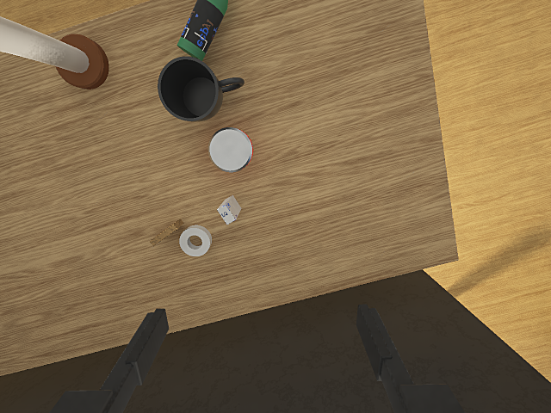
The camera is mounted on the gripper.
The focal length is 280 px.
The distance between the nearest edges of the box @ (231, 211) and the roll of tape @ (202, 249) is 0.070 m.
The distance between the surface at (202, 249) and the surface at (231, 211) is 0.140 m.
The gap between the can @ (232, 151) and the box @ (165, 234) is 0.144 m.
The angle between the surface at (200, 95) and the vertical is 90 degrees.
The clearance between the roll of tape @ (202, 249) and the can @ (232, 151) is 0.135 m.
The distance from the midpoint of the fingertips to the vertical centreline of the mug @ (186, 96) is 0.222 m.
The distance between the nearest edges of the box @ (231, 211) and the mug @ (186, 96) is 0.150 m.
